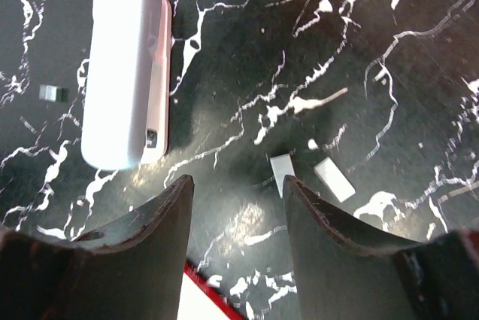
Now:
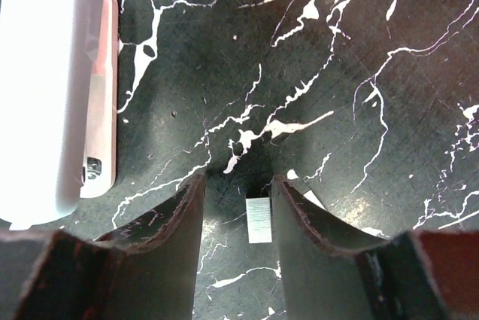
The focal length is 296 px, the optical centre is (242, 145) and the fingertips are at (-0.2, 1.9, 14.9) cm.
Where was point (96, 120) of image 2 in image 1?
[154, 100]
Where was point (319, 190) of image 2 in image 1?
[336, 158]
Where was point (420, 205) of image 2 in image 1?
[430, 171]
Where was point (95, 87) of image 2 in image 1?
[154, 74]
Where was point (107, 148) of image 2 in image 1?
[161, 123]
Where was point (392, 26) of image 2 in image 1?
[397, 14]
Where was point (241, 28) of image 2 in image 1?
[267, 23]
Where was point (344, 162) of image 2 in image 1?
[358, 132]
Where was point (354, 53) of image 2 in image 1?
[364, 38]
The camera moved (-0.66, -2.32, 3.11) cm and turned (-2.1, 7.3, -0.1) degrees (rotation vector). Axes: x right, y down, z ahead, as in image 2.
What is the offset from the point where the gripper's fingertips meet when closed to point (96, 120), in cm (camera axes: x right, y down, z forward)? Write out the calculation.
In image 1: (154, 100)
Lens distortion: small
Without the rotation = (154, 100) rotated by (2.1, -7.3, 0.1) degrees = (110, 86)
Disparity in y = 86 - 120 = -34 px
Pixels from centre = 86 - 145 = -59 px
Depth = (focal length × move down - pixels from centre × move ahead) / disparity = (296 × (-2.32) - (-59) × 3.11) / (-34) = (-686.72 - (-183.49)) / (-34) = -503.23 / (-34) = 14.8 cm
Right of the camera = (x - centre x) × depth / focal length = (96 - 242) × 14.8 / 296 = -7.3 cm
Down from the camera = (y - centre y) × depth / focal length = (120 - 145) × 14.8 / 296 = -1.2 cm
Offset = (right, down, depth) - fingertips = (-7.3, -1.2, 14.8) - (-0.2, 1.9, 14.9) = (-7.1, -3.1, -0.1) cm
Between the fingers? no
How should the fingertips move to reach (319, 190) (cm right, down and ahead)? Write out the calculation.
In image 1: (336, 158)
Lens distortion: small
Without the rotation = (336, 158) rotated by (2.1, -7.3, 0.1) degrees = (296, 147)
Disparity in y = 147 - 190 = -43 px
Pixels from centre = 147 - 145 = 2 px
Depth = (focal length × move down - pixels from centre × move ahead) / disparity = (296 × (-2.32) - 2 × 3.11) / (-43) = (-686.72 - 6.22) / (-43) = -692.94 / (-43) = 16.1 cm
Right of the camera = (x - centre x) × depth / focal length = (319 - 242) × 16.1 / 296 = 4.2 cm
Down from the camera = (y - centre y) × depth / focal length = (190 - 145) × 16.1 / 296 = 2.4 cm
Offset = (right, down, depth) - fingertips = (4.2, 2.4, 16.1) - (-0.2, 1.9, 14.9) = (4.4, 0.5, 1.2) cm
Between the fingers? maybe
